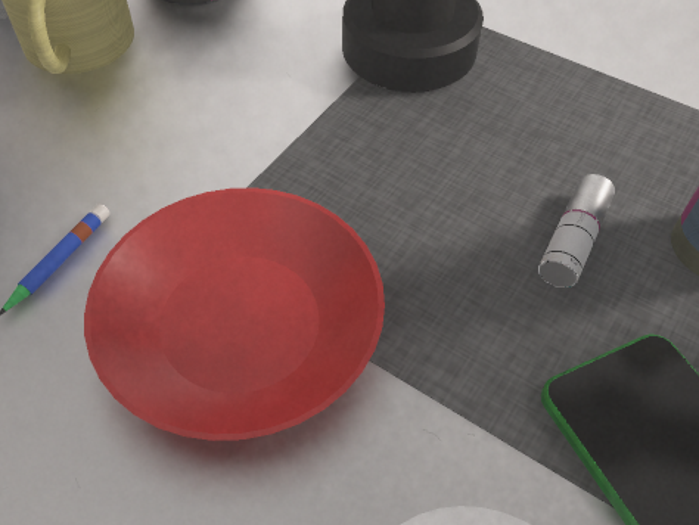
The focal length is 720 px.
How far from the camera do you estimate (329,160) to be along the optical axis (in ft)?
1.460

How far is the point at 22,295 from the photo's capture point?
14.76 inches

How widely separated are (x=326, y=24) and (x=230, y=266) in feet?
0.750

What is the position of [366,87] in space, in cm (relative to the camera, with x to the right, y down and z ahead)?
(1.1, -11.8, 48.5)

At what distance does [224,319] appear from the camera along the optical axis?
14.58 inches

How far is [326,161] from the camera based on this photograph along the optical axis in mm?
444

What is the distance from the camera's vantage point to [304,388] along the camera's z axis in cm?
33.9

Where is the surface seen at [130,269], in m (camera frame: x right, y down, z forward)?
(-0.114, 0.003, 0.371)

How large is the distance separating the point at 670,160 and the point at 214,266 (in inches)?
11.21

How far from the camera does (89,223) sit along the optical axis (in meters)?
0.402

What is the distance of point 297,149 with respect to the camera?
45.0cm

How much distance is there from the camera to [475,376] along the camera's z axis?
35.9cm

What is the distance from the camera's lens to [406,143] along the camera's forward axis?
0.455 metres

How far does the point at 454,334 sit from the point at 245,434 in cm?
12.3

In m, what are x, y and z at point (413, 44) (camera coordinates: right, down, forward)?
(0.040, -0.138, 0.457)
